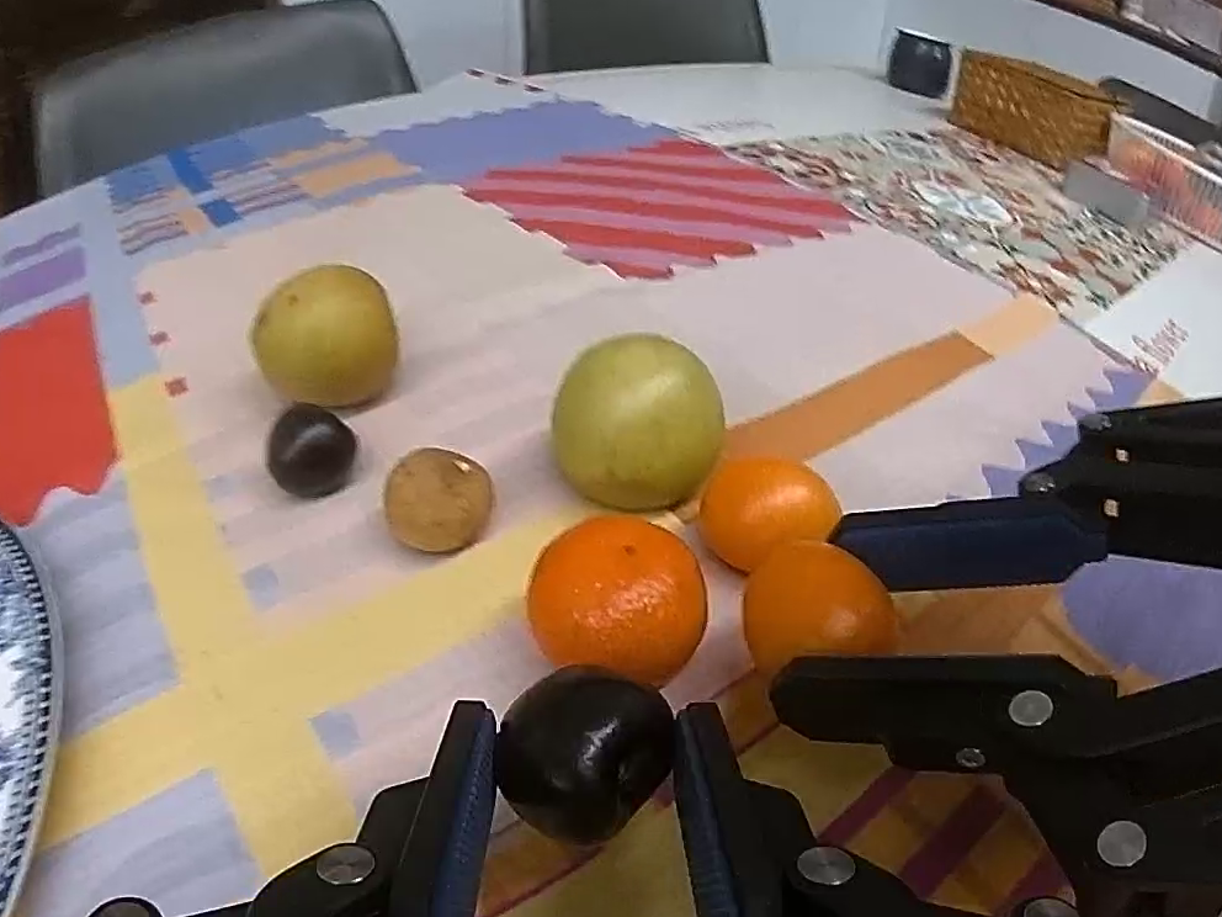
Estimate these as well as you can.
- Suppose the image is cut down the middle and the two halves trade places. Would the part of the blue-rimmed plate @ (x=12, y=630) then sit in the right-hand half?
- Yes.
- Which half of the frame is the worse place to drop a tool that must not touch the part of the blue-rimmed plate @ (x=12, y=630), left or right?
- Left.
